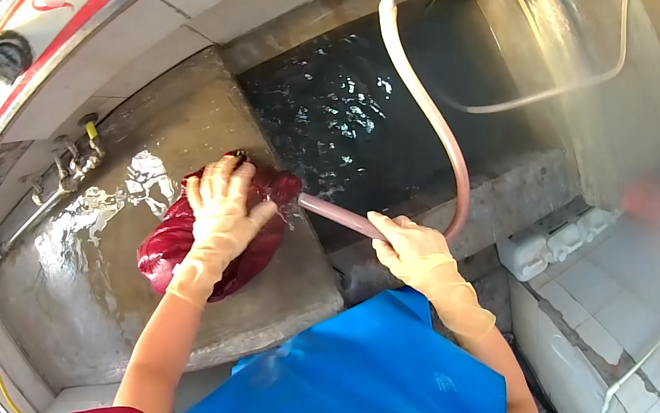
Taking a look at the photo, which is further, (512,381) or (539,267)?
(539,267)

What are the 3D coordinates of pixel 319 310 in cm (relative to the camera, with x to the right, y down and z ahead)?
(-1.7, 20.6, 61.6)

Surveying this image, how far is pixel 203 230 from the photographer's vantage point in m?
0.45

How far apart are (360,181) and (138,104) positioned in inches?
20.12

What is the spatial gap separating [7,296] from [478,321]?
1.28m

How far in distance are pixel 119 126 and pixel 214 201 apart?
0.29 metres

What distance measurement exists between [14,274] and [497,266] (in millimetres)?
1952

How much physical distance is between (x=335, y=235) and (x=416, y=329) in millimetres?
282

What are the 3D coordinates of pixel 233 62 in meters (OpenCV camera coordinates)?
(-0.179, -0.281, 0.557)

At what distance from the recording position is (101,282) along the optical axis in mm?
620

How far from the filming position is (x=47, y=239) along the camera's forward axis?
1.943 feet

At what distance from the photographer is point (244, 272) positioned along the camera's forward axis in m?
0.55

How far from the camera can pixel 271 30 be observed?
0.54 meters

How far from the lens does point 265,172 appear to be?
0.55 metres

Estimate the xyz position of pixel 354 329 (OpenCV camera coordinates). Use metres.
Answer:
(0.045, 0.203, 0.504)

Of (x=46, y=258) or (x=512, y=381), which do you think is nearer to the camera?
(x=512, y=381)

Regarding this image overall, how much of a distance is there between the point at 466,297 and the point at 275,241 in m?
0.34

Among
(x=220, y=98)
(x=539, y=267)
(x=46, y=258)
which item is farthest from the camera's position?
(x=539, y=267)

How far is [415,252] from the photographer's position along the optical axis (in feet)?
1.31

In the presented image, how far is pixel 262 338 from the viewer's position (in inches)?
24.68

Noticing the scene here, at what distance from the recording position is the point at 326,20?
21.25 inches

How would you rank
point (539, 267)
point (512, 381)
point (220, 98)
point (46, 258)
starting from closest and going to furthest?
point (512, 381) < point (220, 98) < point (46, 258) < point (539, 267)
